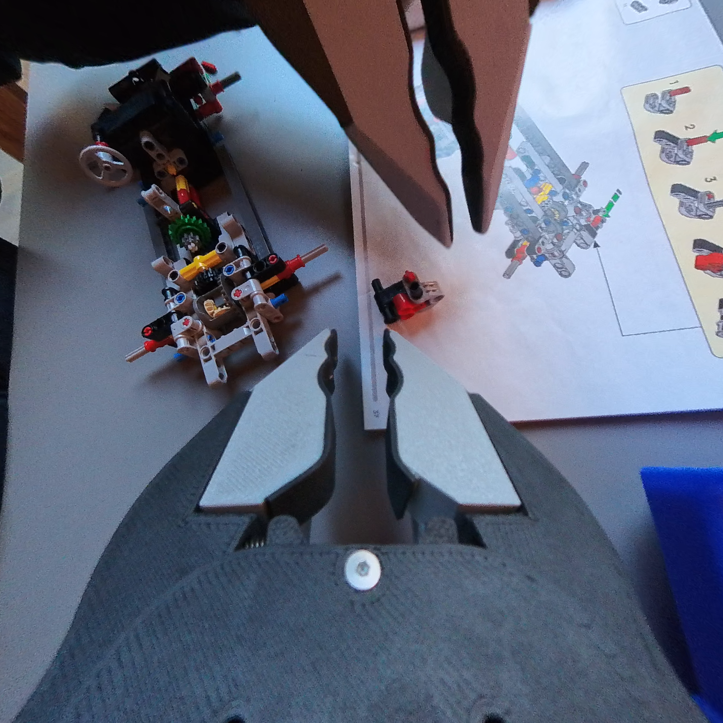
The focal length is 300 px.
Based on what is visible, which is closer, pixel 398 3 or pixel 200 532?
pixel 200 532

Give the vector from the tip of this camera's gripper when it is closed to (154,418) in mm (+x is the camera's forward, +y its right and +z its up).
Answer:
(30, -125, -48)

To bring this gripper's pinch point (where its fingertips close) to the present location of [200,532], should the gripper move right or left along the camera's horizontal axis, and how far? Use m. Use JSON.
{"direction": "left", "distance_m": 0.030}

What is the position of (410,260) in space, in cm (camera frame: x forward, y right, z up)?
(16.7, 2.7, 5.5)

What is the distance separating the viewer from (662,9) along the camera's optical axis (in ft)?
0.542

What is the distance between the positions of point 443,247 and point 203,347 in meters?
0.141

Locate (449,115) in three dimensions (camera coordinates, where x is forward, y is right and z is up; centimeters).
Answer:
(13.1, 3.8, 10.6)

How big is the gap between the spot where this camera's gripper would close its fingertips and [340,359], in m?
0.021

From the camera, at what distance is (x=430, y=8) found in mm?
96

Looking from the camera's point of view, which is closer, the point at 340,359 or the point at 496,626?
the point at 496,626

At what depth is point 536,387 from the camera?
0.450ft

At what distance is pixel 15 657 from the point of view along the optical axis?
16.6 cm

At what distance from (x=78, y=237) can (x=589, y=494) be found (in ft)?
1.217

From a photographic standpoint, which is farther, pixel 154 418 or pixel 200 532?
pixel 154 418

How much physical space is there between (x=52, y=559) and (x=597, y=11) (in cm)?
44.4

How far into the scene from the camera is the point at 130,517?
6.1 cm

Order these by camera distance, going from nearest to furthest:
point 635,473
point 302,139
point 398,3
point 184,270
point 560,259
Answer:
point 398,3, point 635,473, point 560,259, point 184,270, point 302,139

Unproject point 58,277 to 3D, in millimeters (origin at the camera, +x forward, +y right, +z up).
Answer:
(234, -233, 65)

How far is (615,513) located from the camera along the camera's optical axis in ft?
0.398

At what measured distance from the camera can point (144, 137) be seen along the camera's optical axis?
0.182 meters

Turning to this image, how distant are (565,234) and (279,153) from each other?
18.9cm

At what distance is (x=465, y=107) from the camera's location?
108mm

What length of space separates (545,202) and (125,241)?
280mm

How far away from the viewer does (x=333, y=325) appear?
0.171 meters

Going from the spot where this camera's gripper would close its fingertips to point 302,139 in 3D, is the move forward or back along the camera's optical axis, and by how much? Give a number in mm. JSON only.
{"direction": "forward", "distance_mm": 57}

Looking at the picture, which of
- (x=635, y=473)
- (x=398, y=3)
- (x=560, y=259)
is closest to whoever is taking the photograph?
(x=398, y=3)

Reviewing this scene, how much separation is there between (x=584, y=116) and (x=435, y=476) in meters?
0.208
